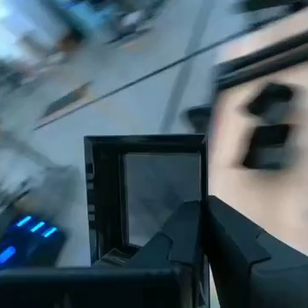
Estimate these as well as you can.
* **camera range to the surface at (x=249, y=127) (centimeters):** 52
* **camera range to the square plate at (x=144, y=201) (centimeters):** 13
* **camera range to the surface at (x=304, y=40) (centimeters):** 53
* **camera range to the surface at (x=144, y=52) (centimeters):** 358
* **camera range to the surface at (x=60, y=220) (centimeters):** 260
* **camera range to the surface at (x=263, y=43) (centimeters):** 63
